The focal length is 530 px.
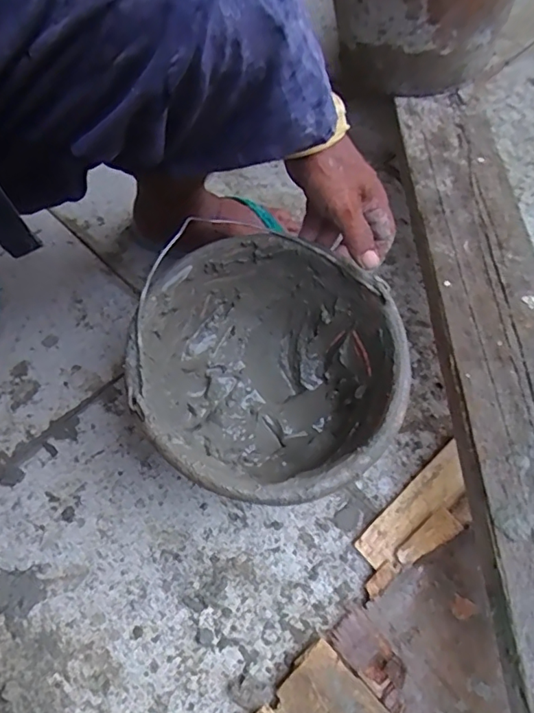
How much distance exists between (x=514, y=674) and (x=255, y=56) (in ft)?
1.410

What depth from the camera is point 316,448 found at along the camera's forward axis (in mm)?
537

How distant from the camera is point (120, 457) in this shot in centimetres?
56.7

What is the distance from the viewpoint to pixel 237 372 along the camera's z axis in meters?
0.561

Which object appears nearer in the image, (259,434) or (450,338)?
(450,338)

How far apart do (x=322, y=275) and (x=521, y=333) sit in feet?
0.629

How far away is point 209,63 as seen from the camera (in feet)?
0.872

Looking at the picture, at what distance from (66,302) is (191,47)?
0.461 meters

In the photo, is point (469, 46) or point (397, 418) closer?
point (397, 418)

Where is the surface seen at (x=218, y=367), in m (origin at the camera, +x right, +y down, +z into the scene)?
(-0.051, 0.012, 0.558)

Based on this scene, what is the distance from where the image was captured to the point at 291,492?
40.1 cm

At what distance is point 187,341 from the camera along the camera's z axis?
1.778 feet

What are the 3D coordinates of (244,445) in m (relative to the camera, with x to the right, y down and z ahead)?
(-0.022, 0.089, 0.533)

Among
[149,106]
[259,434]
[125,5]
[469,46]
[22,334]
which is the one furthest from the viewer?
[469,46]

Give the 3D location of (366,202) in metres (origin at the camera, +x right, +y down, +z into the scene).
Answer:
(0.086, -0.134, 0.462)

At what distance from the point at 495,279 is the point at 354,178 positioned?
0.188 metres

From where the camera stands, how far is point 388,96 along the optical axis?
0.711 m

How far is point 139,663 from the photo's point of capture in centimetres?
48.3

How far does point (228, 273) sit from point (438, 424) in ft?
0.951

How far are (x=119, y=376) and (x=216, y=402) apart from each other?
131 mm

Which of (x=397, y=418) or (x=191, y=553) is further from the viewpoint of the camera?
(x=191, y=553)

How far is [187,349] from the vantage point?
0.542 meters

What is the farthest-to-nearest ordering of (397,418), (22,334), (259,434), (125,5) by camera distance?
(22,334)
(259,434)
(397,418)
(125,5)
